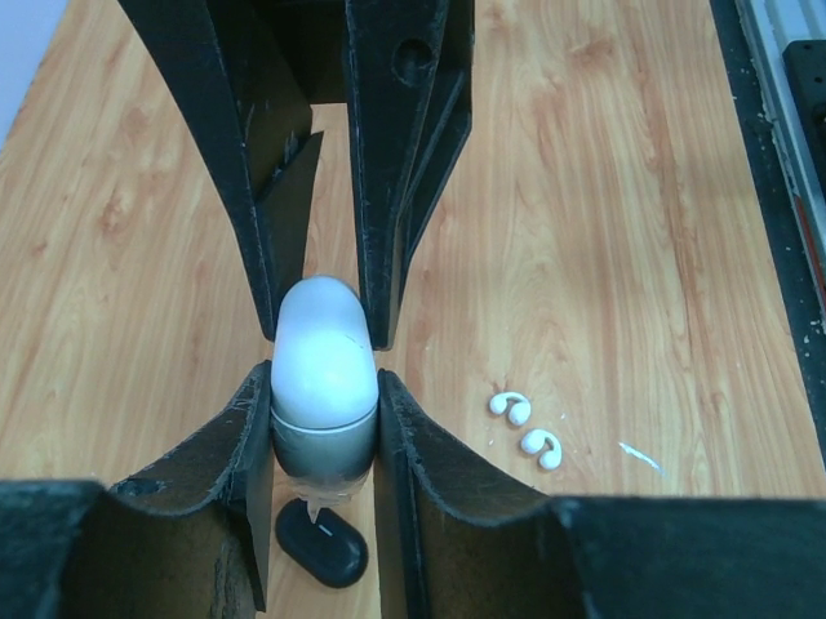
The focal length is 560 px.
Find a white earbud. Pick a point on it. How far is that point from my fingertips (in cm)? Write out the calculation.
Where the fingertips would meet: pixel (328, 380), depth ≈ 14.9 cm
White earbud: pixel (538, 437), depth ≈ 37.6 cm
Forward = object depth - fingertip depth = 37.6 - 14.9 = 22.7 cm
Right of the fingertips ≈ 14.0 cm
Down from the fingertips ≈ 6.6 cm
Straight-line distance = √(forward² + right² + down²) = √(22.7² + 14.0² + 6.6²) = 27.5 cm
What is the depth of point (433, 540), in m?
0.062
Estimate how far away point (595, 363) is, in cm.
40.5
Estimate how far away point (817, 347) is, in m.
0.393
